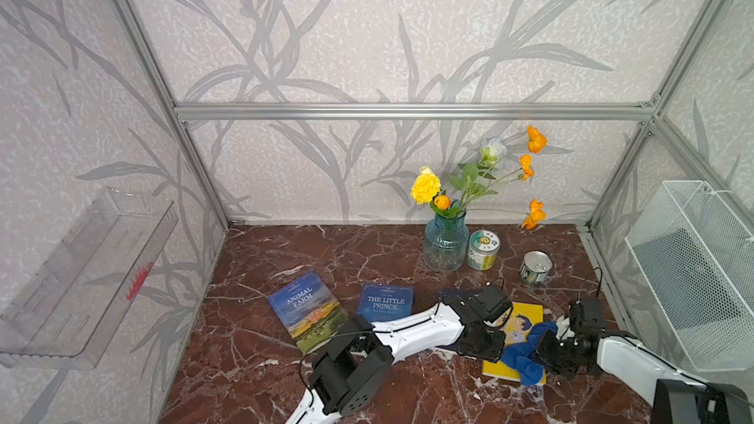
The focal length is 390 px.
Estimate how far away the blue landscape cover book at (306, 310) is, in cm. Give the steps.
Endpoints: (283, 328), (330, 291)
Real span ≈ 15.4 cm
Apparent span = √((330 − 283)² + (328 − 291)²) = 60 px
Distance = focal length × real span / apparent span = 390 × 15.4 / 60 = 100.1 cm
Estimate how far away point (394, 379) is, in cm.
91.6
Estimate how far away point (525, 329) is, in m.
0.980
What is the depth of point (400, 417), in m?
0.855
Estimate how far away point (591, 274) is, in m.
1.118
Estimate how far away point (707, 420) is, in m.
0.482
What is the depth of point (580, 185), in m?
1.175
